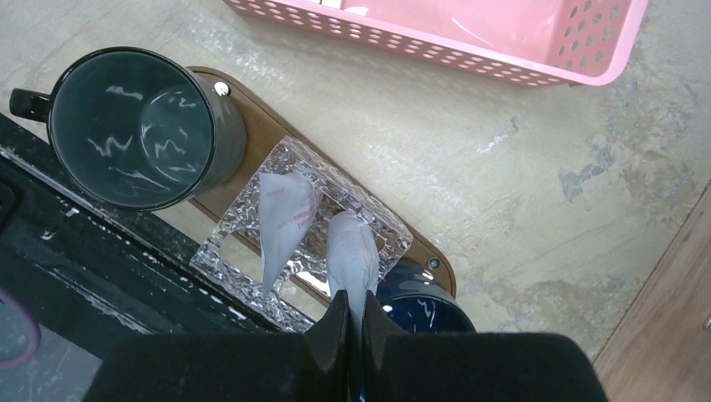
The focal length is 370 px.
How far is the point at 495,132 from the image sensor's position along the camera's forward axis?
323 mm

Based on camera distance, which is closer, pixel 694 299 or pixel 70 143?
pixel 70 143

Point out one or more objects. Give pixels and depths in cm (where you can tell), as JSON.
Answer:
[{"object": "clear glass holder", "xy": [222, 260]}, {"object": "pale grey-white squeeze tube", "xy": [352, 251], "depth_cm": 14.9}, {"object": "dark brown oval wooden tray", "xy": [258, 132], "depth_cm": 28.7}]

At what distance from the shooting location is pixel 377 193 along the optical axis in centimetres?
32.7

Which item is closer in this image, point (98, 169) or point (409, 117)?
point (98, 169)

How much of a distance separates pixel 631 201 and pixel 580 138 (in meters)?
0.081

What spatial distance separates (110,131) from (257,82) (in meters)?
0.118

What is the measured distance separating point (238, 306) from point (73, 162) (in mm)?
187

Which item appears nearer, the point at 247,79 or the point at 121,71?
the point at 121,71

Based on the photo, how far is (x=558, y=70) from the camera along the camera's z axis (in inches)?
9.32

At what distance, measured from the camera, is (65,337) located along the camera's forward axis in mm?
328

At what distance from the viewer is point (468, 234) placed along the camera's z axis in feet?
1.107

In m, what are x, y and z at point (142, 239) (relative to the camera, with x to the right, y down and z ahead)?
(-0.198, 0.030, 0.325)

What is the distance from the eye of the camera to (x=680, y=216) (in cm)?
34.3

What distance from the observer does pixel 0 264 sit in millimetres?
315

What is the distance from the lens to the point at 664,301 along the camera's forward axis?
34.3 centimetres

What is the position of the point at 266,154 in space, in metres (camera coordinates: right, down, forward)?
(-0.076, -0.041, 0.290)

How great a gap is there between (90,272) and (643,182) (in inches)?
20.24
